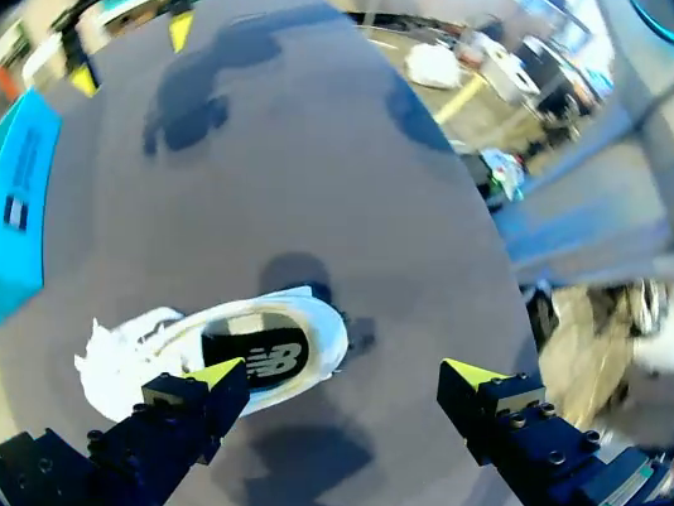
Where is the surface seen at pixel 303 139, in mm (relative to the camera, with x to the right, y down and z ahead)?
(-41, -139, 304)

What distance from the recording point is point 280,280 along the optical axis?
0.858 feet

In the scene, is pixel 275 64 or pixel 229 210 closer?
pixel 229 210

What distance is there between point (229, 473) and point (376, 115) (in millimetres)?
481

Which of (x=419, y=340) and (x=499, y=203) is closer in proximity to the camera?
(x=419, y=340)

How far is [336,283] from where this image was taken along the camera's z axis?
10.56 inches

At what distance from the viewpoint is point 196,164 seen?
0.279 meters

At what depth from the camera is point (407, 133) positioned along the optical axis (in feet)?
1.074

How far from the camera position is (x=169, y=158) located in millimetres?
277

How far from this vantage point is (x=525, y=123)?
1519mm

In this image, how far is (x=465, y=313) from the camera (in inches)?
10.95

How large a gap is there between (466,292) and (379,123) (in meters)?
0.244

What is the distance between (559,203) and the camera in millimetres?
429

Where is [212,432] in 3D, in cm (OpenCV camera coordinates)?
(-4.0, 5.7, 6.4)

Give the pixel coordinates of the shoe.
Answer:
(134,348)

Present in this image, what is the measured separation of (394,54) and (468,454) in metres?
2.062

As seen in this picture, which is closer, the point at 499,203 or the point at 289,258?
the point at 289,258

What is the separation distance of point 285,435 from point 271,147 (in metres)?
0.323
